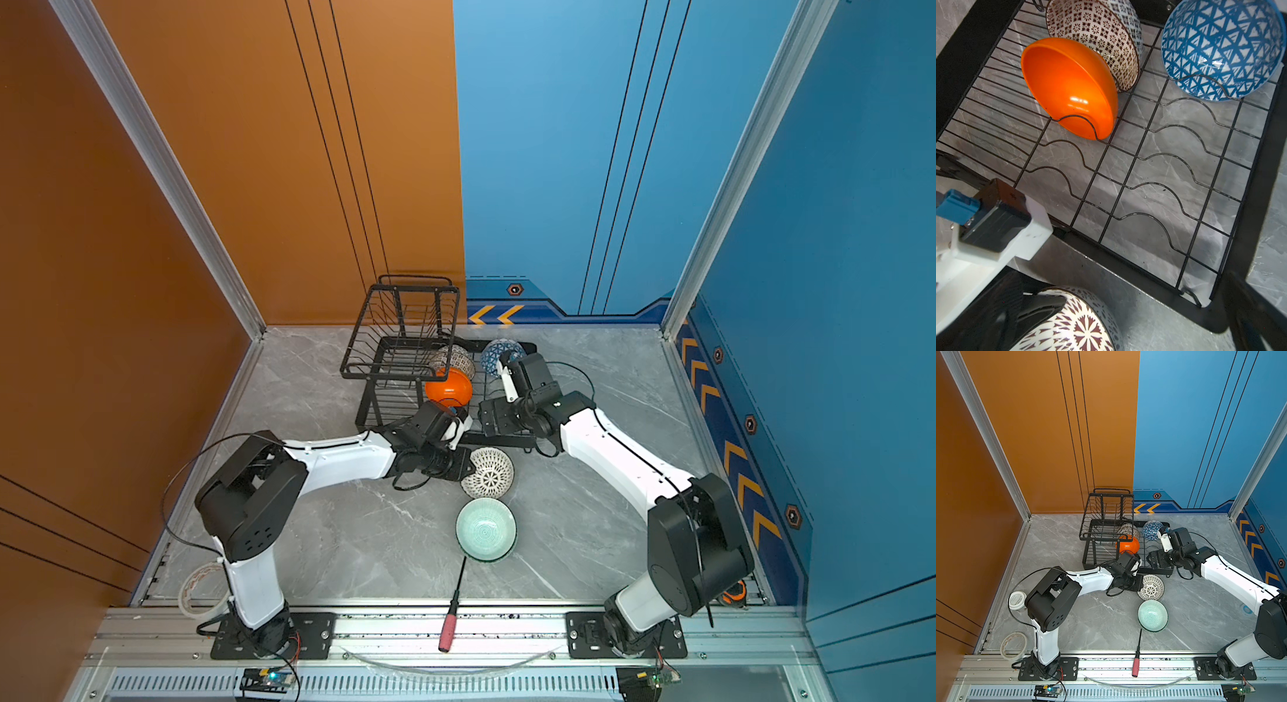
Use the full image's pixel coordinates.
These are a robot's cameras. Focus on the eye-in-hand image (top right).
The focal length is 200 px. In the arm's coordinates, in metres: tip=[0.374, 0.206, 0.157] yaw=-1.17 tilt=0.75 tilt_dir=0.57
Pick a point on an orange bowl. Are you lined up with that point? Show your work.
Orange bowl: pixel (1069, 85)
Going straight down, the gripper lands at: (1141, 250)
Offset right in the picture ≈ -0.077 m
Offset up in the picture ≈ 0.176 m
Picture right, in the arm's axes = (cos(yaw), sin(yaw)) = (cos(-1.17), sin(-1.17)) = (0.390, -0.921)
Picture up, in the arm's axes = (-sin(yaw), cos(yaw)) = (0.921, 0.390)
Move = offset right × picture right + offset up × picture up = -0.077 × (0.390, -0.921) + 0.176 × (0.921, 0.390) = (0.132, 0.140) m
Goal = tip + move = (0.374, 0.206) + (0.132, 0.140) = (0.506, 0.346) m
Length of the move = √(0.132² + 0.140²) = 0.192 m
Lined up (within 0.02 m)? 0.192 ≥ 0.02, so no
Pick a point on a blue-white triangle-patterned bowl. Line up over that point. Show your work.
Blue-white triangle-patterned bowl: pixel (1221, 48)
Going straight down, the gripper lands at: (1141, 250)
Offset right in the picture ≈ 0.105 m
Offset up in the picture ≈ 0.219 m
Picture right, in the arm's axes = (cos(yaw), sin(yaw)) = (cos(-1.17), sin(-1.17)) = (0.390, -0.921)
Picture up, in the arm's axes = (-sin(yaw), cos(yaw)) = (0.921, 0.390)
Move = offset right × picture right + offset up × picture up = 0.105 × (0.390, -0.921) + 0.219 × (0.921, 0.390) = (0.243, -0.011) m
Goal = tip + move = (0.374, 0.206) + (0.243, -0.011) = (0.617, 0.195) m
Length of the move = √(0.243² + (-0.011)²) = 0.243 m
Lined up already (within 0.02 m)? 0.243 ≥ 0.02, so no
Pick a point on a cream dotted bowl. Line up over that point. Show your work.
Cream dotted bowl: pixel (1093, 33)
Going straight down, the gripper lands at: (1141, 250)
Offset right in the picture ≈ -0.043 m
Offset up in the picture ≈ 0.220 m
Picture right, in the arm's axes = (cos(yaw), sin(yaw)) = (cos(-1.17), sin(-1.17)) = (0.390, -0.921)
Picture up, in the arm's axes = (-sin(yaw), cos(yaw)) = (0.921, 0.390)
Move = offset right × picture right + offset up × picture up = -0.043 × (0.390, -0.921) + 0.220 × (0.921, 0.390) = (0.186, 0.125) m
Goal = tip + move = (0.374, 0.206) + (0.186, 0.125) = (0.560, 0.331) m
Length of the move = √(0.186² + 0.125²) = 0.224 m
Lined up already (within 0.02 m)? 0.224 ≥ 0.02, so no
